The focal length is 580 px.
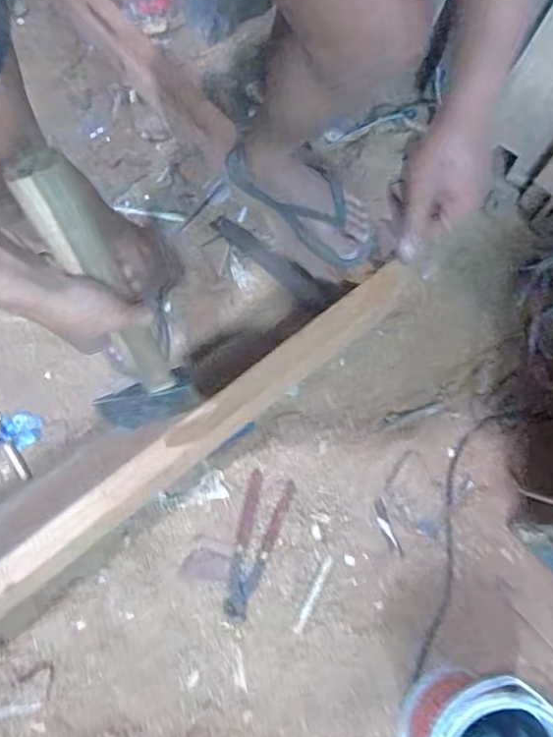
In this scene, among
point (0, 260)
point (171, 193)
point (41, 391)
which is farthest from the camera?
point (171, 193)

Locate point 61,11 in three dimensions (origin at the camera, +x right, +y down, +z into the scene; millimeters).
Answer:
(-439, -728, 1203)

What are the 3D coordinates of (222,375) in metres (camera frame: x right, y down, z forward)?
(-0.094, 0.013, 0.999)

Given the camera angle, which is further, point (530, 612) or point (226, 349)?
point (226, 349)

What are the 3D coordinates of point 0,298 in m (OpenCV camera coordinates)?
(-0.208, -0.053, 0.437)

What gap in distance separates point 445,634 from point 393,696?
121 millimetres

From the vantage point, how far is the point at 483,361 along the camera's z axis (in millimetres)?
1023

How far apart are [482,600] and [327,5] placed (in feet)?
2.669

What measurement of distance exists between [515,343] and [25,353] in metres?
0.876

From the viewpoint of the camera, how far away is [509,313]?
3.443 ft

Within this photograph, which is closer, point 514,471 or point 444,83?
point 514,471

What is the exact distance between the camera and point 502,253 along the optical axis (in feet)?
3.580

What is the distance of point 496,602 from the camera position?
0.873m

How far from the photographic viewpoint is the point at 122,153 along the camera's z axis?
46.25 inches

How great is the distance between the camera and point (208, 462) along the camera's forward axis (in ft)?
3.139

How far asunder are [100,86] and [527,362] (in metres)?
0.996

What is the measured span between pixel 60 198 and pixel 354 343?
0.673 m

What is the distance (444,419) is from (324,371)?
21.9cm

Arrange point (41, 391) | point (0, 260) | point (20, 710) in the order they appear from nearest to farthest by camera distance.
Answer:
point (0, 260)
point (20, 710)
point (41, 391)

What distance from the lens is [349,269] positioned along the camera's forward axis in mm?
909

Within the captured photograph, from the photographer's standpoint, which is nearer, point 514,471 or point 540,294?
point 514,471

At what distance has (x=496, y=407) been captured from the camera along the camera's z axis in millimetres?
990

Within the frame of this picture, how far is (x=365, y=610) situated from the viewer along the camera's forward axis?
894 mm
